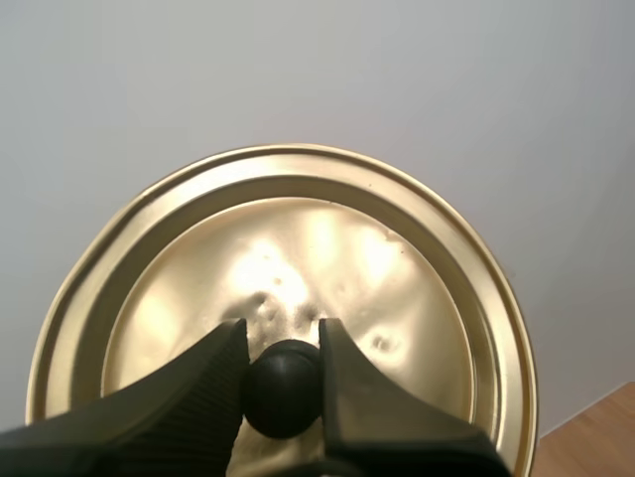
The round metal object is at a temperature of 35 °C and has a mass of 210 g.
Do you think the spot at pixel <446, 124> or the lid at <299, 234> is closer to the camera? lid at <299, 234>
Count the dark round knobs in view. There is one dark round knob.
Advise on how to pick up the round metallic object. Grip it securely by the knob and keep it level while lifting.
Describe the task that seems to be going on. The gripper seems to be grasping or holding a round object by its knob.
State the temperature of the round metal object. 35 °C
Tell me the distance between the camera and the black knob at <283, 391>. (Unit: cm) 11.4
